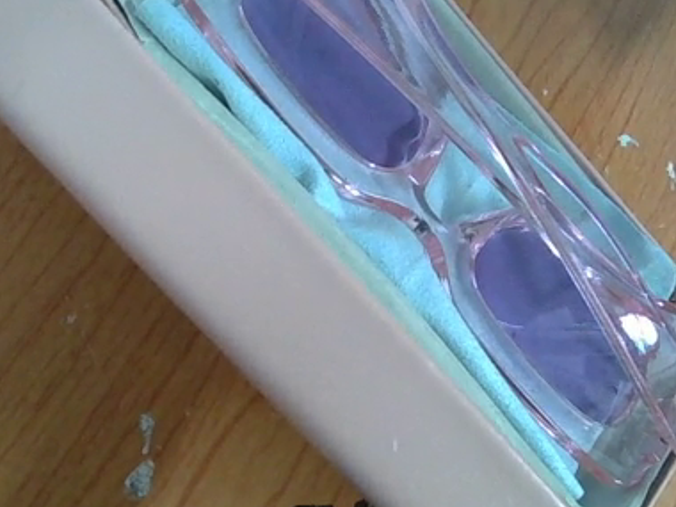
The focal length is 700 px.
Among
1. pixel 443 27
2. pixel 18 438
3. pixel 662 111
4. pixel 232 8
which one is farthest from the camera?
pixel 662 111

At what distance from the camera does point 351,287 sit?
0.060 meters

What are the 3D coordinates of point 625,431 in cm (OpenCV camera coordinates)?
(6.4, 4.0, 15.3)

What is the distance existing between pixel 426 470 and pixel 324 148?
96mm

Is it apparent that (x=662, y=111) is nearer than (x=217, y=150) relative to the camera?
No

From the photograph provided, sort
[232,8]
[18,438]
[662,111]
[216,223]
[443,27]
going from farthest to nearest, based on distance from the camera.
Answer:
[662,111]
[443,27]
[232,8]
[18,438]
[216,223]

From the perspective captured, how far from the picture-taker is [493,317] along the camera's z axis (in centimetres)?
15.1

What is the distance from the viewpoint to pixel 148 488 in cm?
12.4

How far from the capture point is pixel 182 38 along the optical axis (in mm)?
137

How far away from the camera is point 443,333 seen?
145 millimetres

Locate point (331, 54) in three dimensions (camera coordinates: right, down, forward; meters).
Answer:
(-0.001, -0.043, 0.152)

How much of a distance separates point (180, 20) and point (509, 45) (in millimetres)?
94

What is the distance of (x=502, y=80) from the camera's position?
0.172 meters

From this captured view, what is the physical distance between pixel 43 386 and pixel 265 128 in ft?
0.212

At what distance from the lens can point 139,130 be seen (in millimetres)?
58

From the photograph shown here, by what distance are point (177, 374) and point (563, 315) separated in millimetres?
85

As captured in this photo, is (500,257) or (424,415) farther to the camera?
(500,257)

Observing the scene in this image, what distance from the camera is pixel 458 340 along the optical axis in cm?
14.5

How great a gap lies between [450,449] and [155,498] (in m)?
0.083

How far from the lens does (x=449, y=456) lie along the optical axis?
0.195ft

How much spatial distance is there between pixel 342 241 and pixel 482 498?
0.270 ft

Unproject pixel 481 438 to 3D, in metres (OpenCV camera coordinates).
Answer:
(0.013, 0.016, 0.060)
